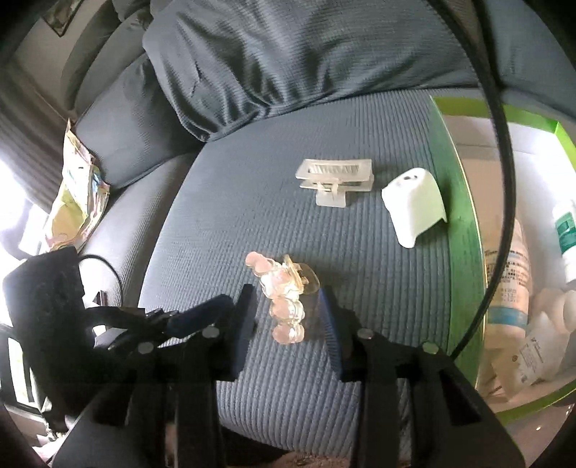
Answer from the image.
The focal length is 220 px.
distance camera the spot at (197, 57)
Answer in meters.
0.288 meters

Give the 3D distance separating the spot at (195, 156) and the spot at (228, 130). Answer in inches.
5.3 inches

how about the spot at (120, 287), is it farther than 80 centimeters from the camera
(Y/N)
N

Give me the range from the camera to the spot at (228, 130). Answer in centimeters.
44.1 centimeters

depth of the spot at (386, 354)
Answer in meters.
0.066 meters

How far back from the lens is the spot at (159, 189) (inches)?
18.5 inches

